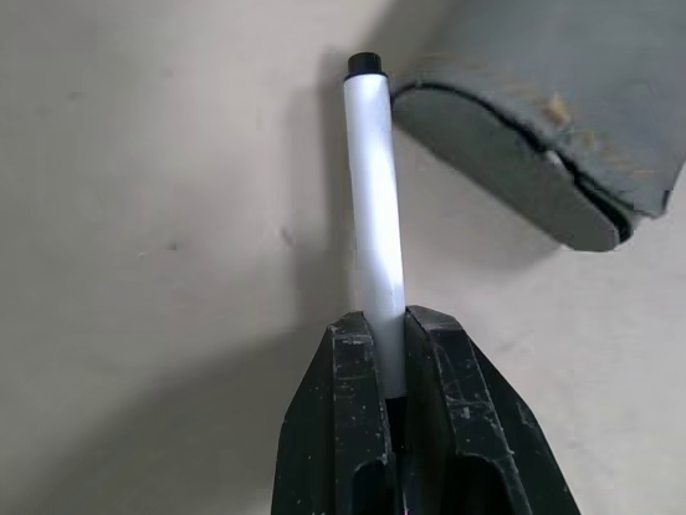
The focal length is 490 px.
the shorter marker size along longest axis ... 6.4 centimetres.
range to the case ... 9.0 centimetres.
